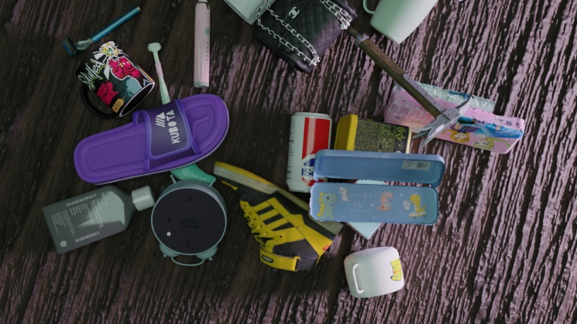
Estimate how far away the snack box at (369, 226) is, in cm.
119.5
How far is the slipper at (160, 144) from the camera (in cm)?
115.2
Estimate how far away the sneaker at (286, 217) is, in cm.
118.5
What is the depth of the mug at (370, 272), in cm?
118.6
